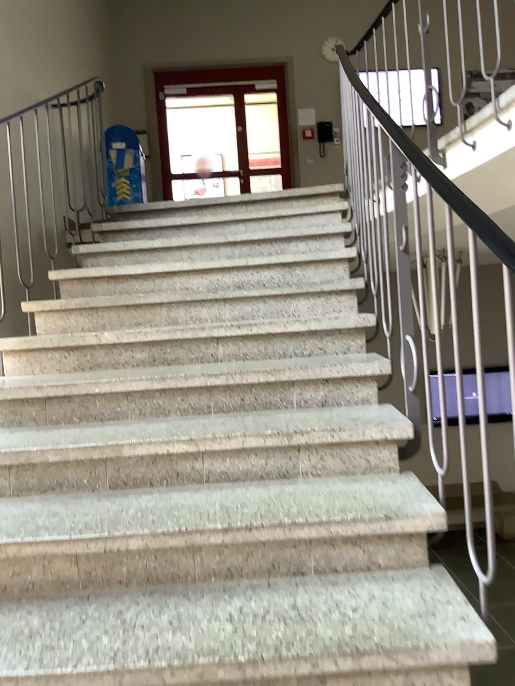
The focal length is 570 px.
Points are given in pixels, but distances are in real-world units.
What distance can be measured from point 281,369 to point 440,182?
123cm

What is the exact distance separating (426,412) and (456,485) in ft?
0.81

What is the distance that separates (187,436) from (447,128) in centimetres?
195

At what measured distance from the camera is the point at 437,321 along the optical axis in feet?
4.98

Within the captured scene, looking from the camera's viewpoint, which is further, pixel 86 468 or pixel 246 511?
pixel 86 468

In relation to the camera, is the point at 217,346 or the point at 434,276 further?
the point at 217,346

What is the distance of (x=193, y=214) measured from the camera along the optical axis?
365cm

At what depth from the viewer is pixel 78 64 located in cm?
491

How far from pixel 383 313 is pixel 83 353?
1228mm

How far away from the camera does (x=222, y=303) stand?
267 cm

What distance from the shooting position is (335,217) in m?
3.39

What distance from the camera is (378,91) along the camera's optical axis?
3316mm

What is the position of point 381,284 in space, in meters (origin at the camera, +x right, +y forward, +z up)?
(0.47, 2.15, 0.19)

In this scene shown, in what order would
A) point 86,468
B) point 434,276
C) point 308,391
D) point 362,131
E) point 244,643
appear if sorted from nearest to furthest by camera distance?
point 244,643
point 434,276
point 86,468
point 308,391
point 362,131

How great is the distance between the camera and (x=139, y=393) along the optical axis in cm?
212

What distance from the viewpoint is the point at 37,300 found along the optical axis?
9.86ft

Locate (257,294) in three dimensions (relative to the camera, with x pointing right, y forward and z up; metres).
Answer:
(0.01, 2.69, 0.19)

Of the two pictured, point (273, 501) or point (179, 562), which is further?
point (273, 501)

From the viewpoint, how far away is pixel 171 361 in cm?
229

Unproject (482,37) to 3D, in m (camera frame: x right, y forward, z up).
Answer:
(0.96, 2.41, 1.26)

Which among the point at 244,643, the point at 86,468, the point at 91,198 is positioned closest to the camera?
the point at 244,643

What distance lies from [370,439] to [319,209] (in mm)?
2053

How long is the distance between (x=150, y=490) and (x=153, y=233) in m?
2.10
